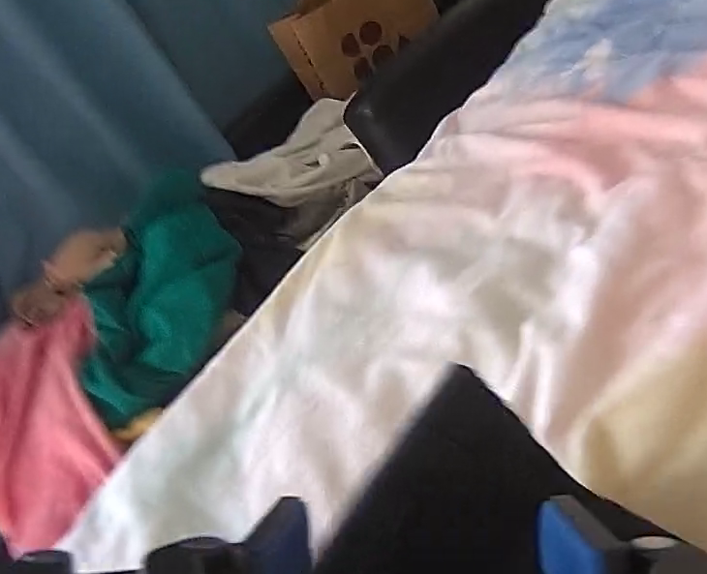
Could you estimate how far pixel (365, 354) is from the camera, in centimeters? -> Pixel (365, 354) lies at roughly 38.7 cm from the camera.
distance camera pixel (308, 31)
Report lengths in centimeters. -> Pixel (308, 31) has a depth from the camera of 129.0 cm.
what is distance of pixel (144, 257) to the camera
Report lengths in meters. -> In camera coordinates, pixel (144, 257) has a depth of 0.999 m.
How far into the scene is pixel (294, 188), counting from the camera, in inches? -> The z-distance from the camera to pixel (294, 188) is 42.1 in.
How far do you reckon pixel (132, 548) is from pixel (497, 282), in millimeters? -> Measured in 3D, the distance from pixel (132, 548) to pixel (497, 282) is 248 mm.
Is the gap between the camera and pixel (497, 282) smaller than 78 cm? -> Yes
